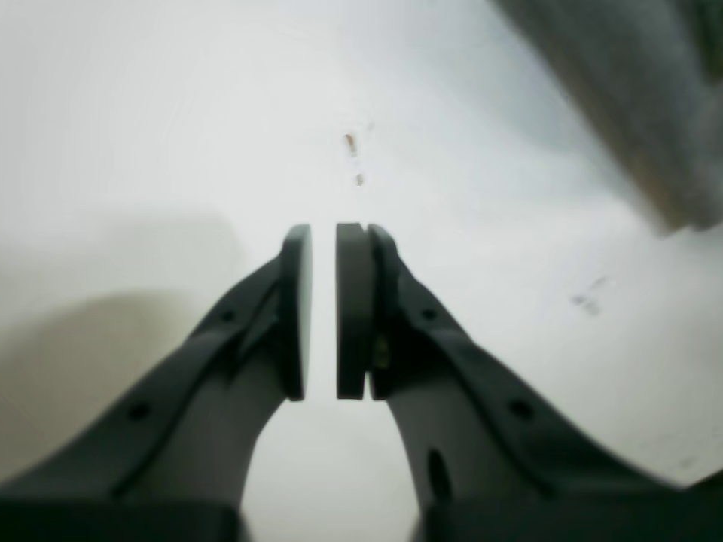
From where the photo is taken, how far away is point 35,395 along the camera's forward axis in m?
0.163

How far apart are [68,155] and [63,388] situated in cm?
9.9

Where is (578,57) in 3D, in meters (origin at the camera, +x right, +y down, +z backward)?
(0.094, -0.093, -0.184)

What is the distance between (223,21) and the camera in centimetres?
17.5

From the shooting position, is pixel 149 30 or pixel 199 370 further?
pixel 149 30

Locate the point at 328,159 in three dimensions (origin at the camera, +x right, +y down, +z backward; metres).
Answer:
(-0.015, -0.048, -0.177)

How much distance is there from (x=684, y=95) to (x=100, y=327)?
268mm

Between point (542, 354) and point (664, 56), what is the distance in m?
0.137

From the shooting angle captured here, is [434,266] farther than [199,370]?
Yes

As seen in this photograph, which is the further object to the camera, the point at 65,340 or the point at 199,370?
the point at 65,340

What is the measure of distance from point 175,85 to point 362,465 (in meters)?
0.182

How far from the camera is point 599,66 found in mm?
183

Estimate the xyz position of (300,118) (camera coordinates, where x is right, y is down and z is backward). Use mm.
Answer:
(-27, -66, -177)

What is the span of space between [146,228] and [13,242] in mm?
56

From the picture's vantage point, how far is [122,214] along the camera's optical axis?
16.8 cm

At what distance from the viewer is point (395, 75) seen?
0.182 metres

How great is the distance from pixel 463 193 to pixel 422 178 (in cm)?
1.9

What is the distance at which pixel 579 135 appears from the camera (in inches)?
7.45

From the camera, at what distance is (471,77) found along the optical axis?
7.33 inches

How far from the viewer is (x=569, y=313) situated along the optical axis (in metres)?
0.186

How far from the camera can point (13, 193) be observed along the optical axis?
0.163 m
